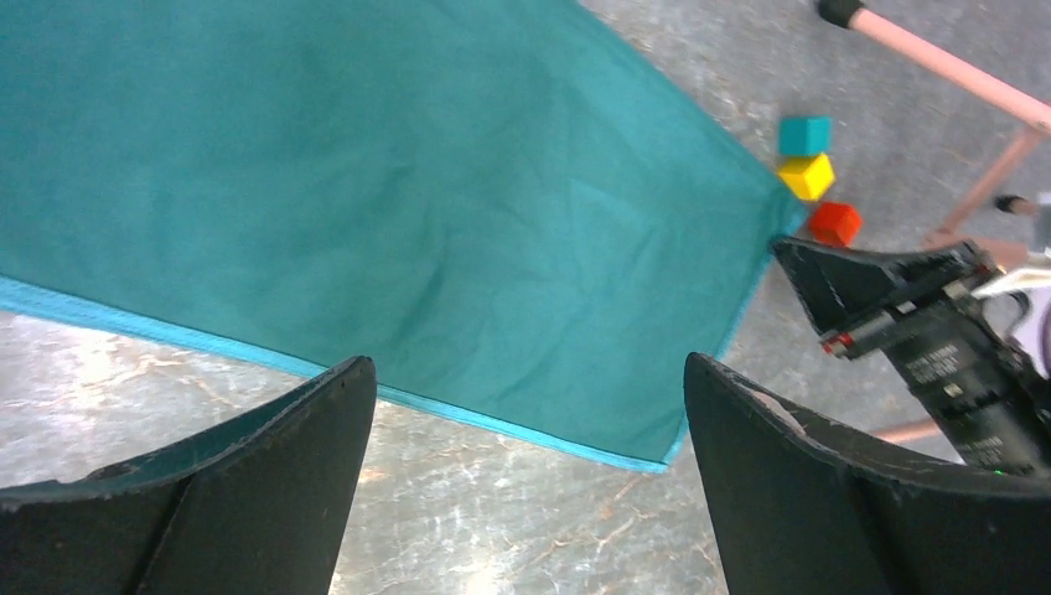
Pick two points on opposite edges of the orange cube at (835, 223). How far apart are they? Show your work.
True size: about 3.6 cm
Endpoints: (812, 216), (858, 231)
Apparent size = sqrt((858 - 812)^2 + (231 - 216)^2) = 48 px
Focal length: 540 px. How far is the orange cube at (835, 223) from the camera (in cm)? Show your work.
Distance from the camera = focal length * true size / apparent size = 540 * 3.6 / 48 = 40.5 cm
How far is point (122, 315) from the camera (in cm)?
22.9
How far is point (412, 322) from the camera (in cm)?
29.5
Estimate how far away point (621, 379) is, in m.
0.382
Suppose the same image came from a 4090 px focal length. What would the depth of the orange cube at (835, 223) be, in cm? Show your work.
Distance from the camera = focal length * true size / apparent size = 4090 * 3.6 / 48 = 306.8 cm
